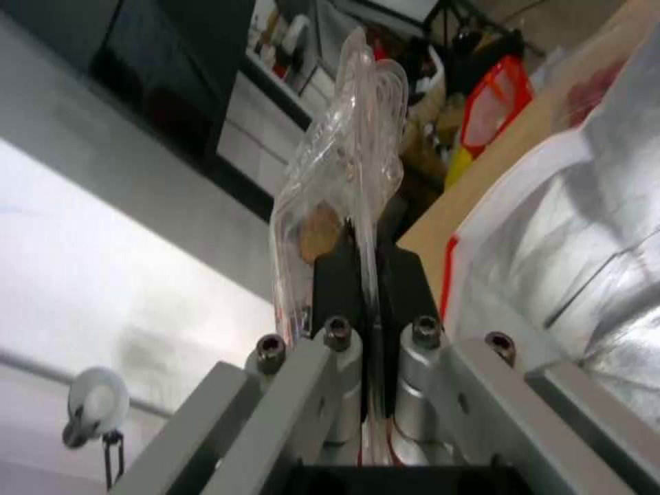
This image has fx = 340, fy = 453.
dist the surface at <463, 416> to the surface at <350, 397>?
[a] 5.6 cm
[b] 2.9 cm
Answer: [b]
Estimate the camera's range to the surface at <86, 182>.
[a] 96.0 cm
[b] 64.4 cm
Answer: [b]
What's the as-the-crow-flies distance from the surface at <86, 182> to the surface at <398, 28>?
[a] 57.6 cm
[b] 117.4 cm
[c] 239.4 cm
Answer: [c]
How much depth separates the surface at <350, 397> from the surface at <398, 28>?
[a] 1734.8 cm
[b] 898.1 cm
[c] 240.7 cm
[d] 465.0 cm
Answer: [c]
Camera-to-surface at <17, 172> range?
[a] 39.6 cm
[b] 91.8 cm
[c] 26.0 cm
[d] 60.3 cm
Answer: [d]
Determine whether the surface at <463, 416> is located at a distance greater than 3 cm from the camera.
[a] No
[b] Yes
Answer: [b]
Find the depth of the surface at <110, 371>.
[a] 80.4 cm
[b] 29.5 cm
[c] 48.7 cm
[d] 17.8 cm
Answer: [a]
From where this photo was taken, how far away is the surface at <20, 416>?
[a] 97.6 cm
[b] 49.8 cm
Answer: [a]
